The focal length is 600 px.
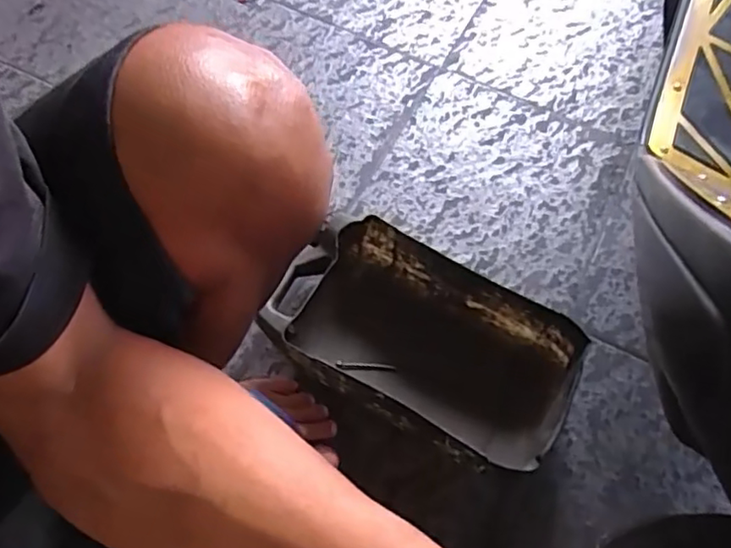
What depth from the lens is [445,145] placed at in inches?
31.95

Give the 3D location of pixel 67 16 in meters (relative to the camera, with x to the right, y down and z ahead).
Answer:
(-0.456, -0.394, 0.920)

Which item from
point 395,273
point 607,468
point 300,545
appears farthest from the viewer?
point 395,273

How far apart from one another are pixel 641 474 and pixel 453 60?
0.600 metres

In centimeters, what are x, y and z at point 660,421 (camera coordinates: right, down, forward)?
(32.1, 16.1, 65.5)

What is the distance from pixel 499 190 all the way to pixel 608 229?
145mm

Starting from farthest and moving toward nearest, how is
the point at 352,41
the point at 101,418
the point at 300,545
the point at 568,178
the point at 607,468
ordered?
the point at 352,41, the point at 568,178, the point at 607,468, the point at 101,418, the point at 300,545

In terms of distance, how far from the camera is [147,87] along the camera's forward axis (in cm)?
25.0

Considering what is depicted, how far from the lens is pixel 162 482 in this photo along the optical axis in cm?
26.0

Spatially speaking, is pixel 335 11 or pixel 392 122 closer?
pixel 392 122

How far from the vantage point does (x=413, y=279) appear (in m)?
0.709

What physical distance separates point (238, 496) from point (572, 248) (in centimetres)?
59.6

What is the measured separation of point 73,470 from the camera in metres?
0.273

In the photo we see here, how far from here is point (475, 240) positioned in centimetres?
74.9

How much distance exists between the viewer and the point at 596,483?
62.5 cm

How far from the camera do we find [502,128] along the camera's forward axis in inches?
32.33

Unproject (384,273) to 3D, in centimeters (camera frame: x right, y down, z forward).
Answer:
(2.3, -0.1, 71.6)

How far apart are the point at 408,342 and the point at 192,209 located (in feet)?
1.454

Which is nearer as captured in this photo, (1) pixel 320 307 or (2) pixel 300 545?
(2) pixel 300 545

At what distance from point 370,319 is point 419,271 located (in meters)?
0.080

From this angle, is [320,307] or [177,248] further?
[320,307]

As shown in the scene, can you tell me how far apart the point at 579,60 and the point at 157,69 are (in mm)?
773

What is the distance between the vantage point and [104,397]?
0.277 metres
